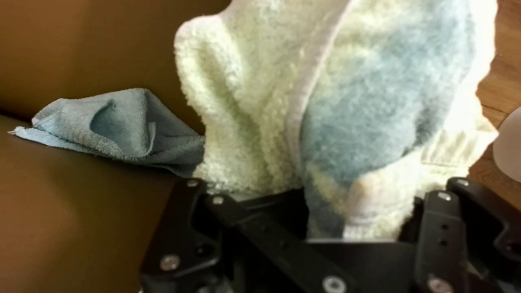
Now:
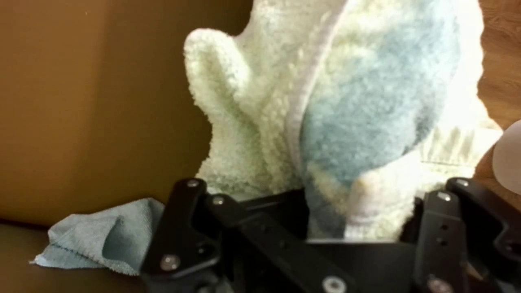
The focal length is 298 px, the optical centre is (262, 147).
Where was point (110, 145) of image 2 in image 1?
[109, 24]
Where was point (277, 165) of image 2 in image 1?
moved
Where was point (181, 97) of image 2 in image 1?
out of view
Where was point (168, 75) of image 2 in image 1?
out of view
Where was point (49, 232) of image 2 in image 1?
[33, 119]
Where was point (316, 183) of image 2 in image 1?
moved
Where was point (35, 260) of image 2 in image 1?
[14, 131]
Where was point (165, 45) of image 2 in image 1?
out of view
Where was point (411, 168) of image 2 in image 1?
moved
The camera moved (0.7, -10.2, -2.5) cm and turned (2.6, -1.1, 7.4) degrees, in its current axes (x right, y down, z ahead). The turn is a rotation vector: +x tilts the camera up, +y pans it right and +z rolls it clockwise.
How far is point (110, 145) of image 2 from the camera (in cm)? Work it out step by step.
Match in image 1: (109, 24)
Lens distortion: small
Corrected for the turn = (109, 24) rotated by (-2.6, 1.1, -7.4) degrees = (105, 60)
Shift in y = 60 - 145 = -85 px
Pixels from centre = 60 - 147 = -87 px
Depth = (focal length * move down - pixels from centre * move ahead) / shift = (298 * (-10.2) - (-87) * (-2.5)) / (-85) = (-3039.6 - 217.5) / (-85) = -3257.1 / (-85) = 38.3 cm
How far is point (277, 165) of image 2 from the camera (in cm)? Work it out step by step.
Match in image 1: it moved, so can't triangulate
Depth by eye: about 13.4 cm
